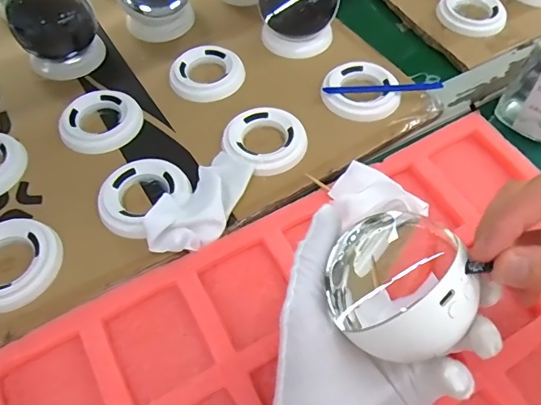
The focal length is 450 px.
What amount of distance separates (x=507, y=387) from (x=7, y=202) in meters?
0.389

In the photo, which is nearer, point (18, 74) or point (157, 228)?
point (157, 228)

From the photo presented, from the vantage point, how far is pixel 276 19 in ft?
1.409

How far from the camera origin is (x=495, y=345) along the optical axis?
8.20 inches

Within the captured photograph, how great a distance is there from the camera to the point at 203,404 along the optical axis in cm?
27.7

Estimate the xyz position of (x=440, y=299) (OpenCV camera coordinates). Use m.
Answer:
(0.078, 0.044, 0.206)

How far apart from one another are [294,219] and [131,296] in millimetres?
128

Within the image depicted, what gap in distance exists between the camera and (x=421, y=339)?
0.218 m

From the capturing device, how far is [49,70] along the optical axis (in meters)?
0.448

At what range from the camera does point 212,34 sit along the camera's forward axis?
19.23 inches

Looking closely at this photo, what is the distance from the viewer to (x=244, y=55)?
464 mm

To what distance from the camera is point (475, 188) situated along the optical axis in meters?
0.359

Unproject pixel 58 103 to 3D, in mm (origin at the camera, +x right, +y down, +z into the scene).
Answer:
(-202, -95, 429)

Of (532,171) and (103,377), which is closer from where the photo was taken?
(103,377)

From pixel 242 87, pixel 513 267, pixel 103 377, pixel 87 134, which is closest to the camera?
pixel 513 267

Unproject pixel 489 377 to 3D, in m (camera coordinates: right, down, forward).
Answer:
(0.138, 0.110, 0.282)

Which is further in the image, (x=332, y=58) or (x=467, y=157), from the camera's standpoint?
(x=332, y=58)

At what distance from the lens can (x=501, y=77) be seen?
1.487 ft

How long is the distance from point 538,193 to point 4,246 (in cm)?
35.2

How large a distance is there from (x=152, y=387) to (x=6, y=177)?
221 mm

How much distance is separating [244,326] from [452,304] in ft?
0.473

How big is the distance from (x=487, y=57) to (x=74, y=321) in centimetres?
45.6

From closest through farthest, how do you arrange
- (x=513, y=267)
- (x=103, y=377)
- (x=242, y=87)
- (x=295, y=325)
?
(x=513, y=267) < (x=295, y=325) < (x=103, y=377) < (x=242, y=87)
